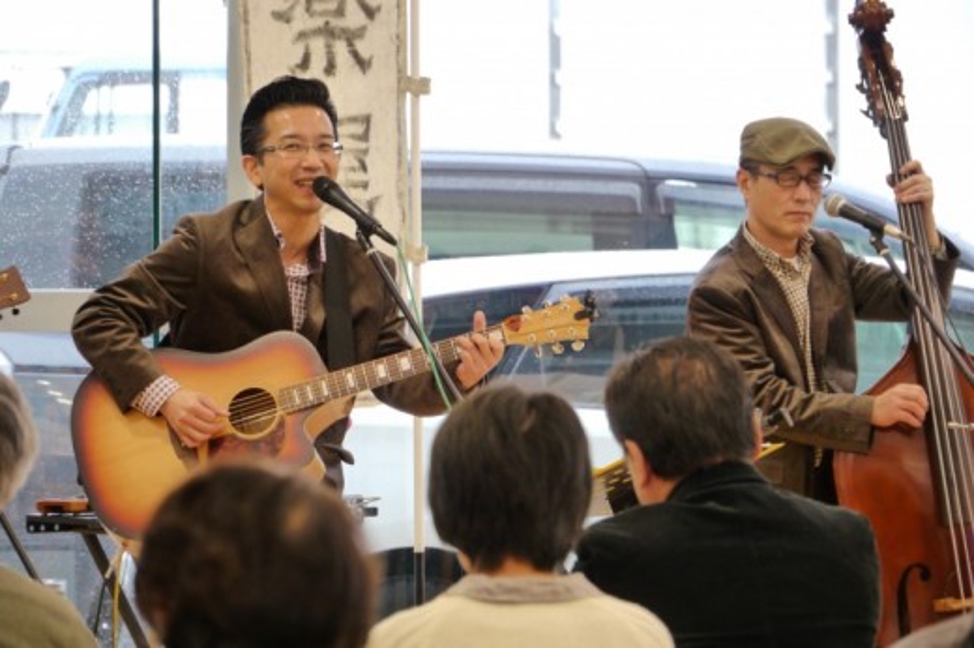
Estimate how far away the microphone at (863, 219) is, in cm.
735.1
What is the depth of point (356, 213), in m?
7.063
